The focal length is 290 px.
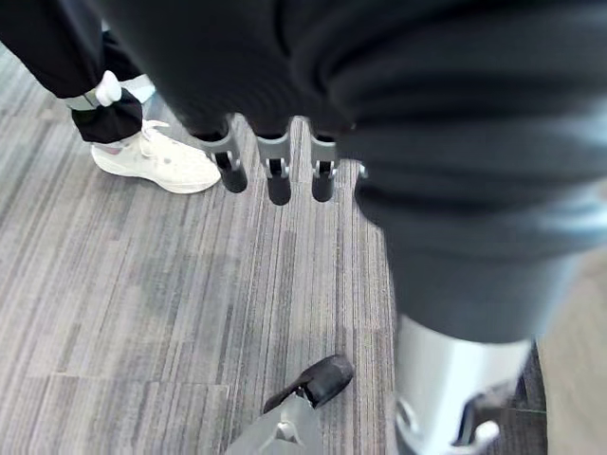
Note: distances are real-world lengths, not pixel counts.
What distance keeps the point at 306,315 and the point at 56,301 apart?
1.539 ft

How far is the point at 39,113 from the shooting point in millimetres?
681

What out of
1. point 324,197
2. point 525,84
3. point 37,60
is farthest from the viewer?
point 37,60

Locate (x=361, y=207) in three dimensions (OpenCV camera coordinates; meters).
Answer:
(0.013, -0.008, 0.072)

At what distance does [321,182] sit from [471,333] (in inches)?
4.01

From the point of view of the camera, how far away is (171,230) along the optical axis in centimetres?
61.0

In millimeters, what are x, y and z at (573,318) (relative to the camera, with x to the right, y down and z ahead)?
(343, 107, 373)

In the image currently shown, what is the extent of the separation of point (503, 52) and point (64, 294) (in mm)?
710

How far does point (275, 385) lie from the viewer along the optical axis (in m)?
0.53

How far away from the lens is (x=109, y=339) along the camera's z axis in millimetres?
518

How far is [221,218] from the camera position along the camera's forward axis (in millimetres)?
637

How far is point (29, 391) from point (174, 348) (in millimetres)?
235

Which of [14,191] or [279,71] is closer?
[279,71]

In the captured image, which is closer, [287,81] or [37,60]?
[287,81]

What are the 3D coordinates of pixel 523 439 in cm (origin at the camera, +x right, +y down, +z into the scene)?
(38.2, 36.6, 51.1)

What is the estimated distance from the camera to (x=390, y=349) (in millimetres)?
582

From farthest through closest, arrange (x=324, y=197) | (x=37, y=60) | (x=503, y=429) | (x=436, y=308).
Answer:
(x=503, y=429) → (x=37, y=60) → (x=324, y=197) → (x=436, y=308)

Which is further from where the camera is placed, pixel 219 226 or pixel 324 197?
pixel 219 226

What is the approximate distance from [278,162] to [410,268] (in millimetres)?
83

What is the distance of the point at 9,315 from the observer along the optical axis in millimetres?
509

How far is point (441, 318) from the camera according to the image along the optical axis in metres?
0.09

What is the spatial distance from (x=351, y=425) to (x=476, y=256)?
560 millimetres

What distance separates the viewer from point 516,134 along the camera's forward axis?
44 millimetres
